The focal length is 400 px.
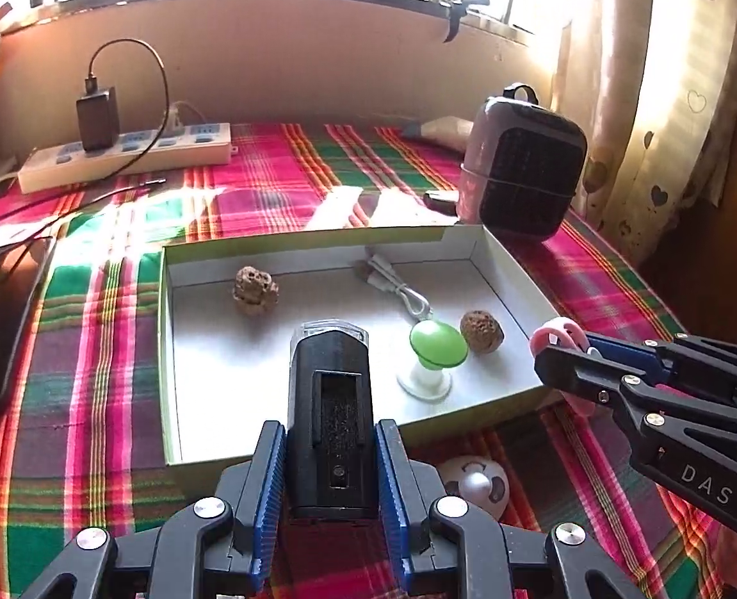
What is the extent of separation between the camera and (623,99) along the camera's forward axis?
0.41 m

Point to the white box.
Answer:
(175, 408)

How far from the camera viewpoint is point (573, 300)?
32.7cm

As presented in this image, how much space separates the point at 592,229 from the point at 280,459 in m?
0.52

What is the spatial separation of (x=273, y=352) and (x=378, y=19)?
51.8 centimetres

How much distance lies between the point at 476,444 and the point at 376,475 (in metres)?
0.12

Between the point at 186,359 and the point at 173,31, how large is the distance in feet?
1.54

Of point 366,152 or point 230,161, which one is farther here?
point 366,152

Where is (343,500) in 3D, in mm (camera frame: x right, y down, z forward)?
(-6, 52, 94)

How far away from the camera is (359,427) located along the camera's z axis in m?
0.11

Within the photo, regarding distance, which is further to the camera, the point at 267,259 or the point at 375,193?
the point at 375,193

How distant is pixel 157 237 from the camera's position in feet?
0.91

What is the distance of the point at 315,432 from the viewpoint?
0.341ft

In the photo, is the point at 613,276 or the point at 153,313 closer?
the point at 153,313

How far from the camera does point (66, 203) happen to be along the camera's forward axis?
0.989 feet

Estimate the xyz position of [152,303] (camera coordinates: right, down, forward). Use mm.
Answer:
(-139, 1, 229)

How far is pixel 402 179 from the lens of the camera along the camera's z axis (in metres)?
0.43

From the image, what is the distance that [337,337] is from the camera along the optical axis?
0.411 feet
